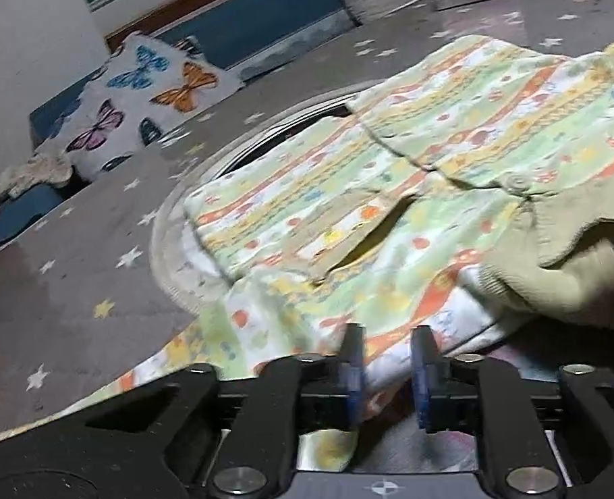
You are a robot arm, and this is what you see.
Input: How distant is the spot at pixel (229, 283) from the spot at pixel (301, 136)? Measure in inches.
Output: 7.5
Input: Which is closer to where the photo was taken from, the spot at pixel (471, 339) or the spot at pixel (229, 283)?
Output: spot at pixel (471, 339)
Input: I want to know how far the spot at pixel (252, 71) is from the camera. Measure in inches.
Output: 75.9
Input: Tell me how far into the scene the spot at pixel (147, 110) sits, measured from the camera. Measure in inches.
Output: 60.2
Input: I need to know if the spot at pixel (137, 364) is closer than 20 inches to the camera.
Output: Yes.
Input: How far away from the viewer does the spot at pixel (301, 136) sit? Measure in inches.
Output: 17.9
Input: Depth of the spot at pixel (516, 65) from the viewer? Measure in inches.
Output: 14.9
